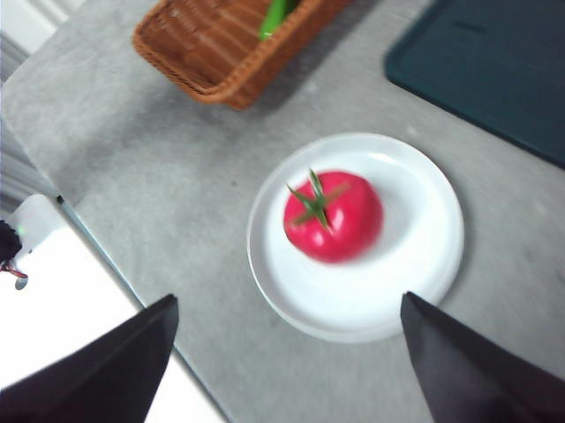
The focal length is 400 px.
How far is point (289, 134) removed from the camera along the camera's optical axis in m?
0.422

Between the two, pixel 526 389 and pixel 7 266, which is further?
pixel 7 266

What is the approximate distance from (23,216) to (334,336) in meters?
0.427

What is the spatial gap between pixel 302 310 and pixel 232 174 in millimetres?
168

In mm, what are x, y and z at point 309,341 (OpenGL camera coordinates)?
(17, -110, -334)

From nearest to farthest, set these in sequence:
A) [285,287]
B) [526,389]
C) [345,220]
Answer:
[526,389] < [345,220] < [285,287]

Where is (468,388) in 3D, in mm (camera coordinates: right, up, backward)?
(38, -38, -85)

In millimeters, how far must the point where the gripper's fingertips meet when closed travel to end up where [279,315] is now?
237

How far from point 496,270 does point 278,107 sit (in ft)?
0.883

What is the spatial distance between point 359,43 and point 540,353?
1.112 ft

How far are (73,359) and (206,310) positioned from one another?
301mm

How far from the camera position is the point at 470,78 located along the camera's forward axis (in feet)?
1.220

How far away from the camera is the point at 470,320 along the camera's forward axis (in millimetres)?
300

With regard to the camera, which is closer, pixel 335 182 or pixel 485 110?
pixel 335 182

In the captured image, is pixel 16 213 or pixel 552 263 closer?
pixel 552 263

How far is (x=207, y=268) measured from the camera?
0.393 m

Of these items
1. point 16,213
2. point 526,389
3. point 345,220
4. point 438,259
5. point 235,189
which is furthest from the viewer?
point 16,213

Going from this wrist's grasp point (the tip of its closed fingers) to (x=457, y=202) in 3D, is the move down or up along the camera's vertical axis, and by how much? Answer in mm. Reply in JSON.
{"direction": "up", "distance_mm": 36}

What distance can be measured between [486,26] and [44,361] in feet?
1.830

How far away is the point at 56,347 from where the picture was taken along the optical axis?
41.4 cm

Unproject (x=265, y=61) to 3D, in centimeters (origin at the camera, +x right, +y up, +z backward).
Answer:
(-2.4, 14.9, -39.8)

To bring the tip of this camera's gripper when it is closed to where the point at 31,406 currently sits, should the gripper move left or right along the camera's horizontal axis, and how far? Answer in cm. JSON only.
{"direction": "left", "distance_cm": 4.5}

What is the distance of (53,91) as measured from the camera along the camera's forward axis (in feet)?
1.956

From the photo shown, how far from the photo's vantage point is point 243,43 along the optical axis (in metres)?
0.487

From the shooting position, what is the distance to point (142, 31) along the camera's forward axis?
47.6 cm

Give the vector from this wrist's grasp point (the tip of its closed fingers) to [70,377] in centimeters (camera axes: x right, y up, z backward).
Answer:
(-4.3, -0.3, 4.7)

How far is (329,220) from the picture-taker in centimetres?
29.6
